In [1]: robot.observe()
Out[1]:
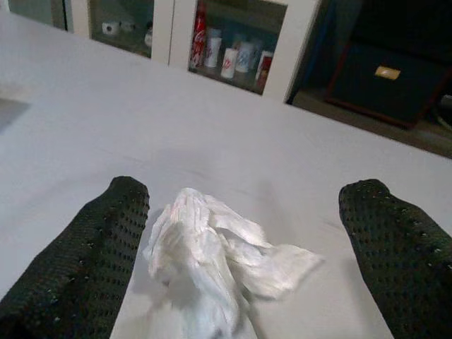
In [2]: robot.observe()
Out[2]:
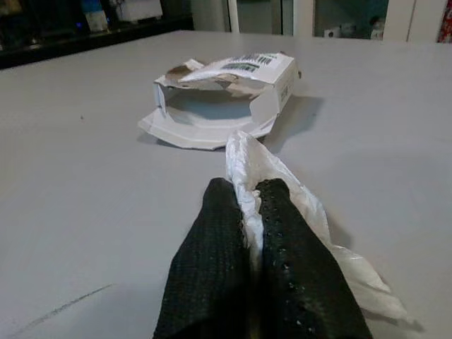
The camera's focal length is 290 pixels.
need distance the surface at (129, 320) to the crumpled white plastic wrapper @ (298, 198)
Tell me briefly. Approximately 7.8 cm.
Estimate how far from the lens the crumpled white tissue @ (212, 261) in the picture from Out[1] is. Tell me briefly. Looks like 12.7 cm.
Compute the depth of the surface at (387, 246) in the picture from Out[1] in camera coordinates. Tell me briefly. About 7.4 cm from the camera.
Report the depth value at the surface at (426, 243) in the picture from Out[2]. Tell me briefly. Estimated at 11.7 cm.
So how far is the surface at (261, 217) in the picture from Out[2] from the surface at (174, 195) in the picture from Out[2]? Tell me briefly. 9.8 cm
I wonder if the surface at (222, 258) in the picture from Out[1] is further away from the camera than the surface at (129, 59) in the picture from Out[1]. No.
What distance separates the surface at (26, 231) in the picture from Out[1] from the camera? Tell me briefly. Around 13.5 cm.
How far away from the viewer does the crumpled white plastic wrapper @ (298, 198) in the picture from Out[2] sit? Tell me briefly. Roughly 11.1 cm from the viewpoint.
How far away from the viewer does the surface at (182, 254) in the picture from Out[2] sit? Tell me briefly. 6.3 cm.
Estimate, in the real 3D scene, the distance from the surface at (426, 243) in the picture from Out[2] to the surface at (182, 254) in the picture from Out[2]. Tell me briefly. Close to 10.7 cm.
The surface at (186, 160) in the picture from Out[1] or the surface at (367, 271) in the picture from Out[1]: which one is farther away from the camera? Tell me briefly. The surface at (186, 160) in the picture from Out[1] is further.
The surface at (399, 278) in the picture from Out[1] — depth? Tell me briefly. The camera is 6.9 cm from the surface at (399, 278) in the picture from Out[1].
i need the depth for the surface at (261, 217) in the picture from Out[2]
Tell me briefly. 7.3 cm, roughly.
